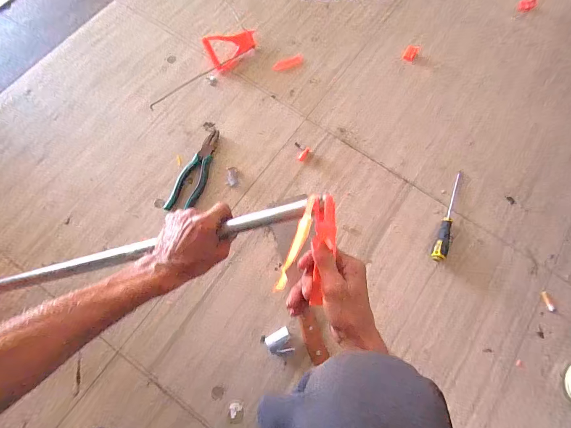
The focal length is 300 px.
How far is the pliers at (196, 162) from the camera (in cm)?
61.4
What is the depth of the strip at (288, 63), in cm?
71.4
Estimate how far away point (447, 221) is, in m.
0.59
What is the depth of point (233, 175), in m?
0.61
